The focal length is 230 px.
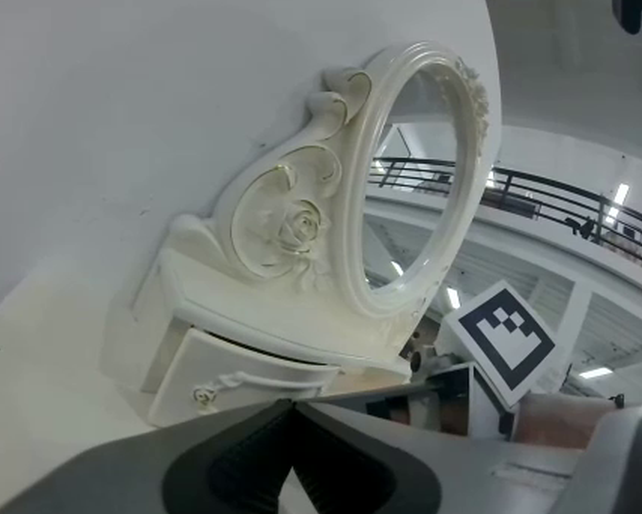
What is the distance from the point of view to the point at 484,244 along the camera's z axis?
2.558m

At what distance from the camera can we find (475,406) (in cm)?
9.4

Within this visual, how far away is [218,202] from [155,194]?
0.069 metres

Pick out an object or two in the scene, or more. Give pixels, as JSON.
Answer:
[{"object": "small curved drawer", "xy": [227, 371]}]

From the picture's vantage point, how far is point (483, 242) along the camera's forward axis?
2.550m

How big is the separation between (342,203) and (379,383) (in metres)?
0.465

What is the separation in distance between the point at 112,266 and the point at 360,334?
1.547 ft

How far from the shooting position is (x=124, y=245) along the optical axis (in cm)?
19.0

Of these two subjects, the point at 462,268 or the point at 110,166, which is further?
the point at 462,268

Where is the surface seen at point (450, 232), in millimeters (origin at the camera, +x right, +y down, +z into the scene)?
(392, -83, 663)

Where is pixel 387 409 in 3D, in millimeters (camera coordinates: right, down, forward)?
(43, 91, 118)

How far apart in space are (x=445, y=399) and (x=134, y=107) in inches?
13.89

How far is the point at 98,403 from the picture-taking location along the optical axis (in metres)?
0.085

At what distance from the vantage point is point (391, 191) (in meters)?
3.790

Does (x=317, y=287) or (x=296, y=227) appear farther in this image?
(x=317, y=287)

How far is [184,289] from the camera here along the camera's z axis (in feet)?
0.392

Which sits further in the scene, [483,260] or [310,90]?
[483,260]

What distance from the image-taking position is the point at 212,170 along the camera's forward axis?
0.780 ft
